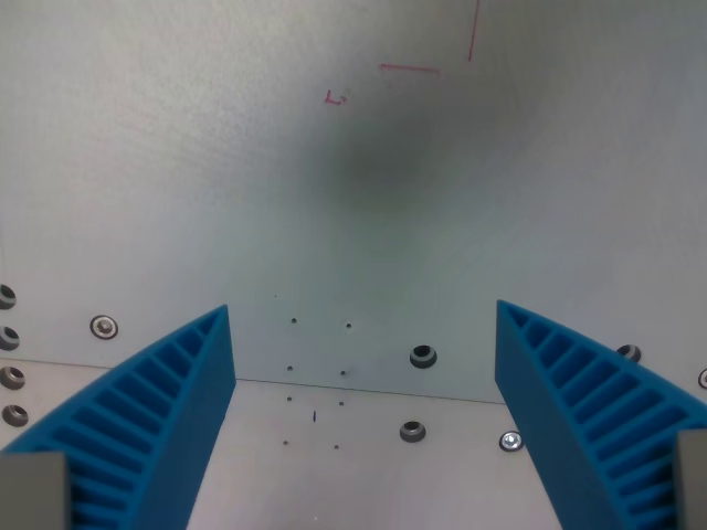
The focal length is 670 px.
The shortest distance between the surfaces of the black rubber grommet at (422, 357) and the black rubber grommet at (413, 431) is 4.6 cm.
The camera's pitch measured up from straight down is 24°.
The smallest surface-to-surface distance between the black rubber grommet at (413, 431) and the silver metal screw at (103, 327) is 20.7 cm.
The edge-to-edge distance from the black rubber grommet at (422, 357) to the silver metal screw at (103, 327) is 19.5 cm.
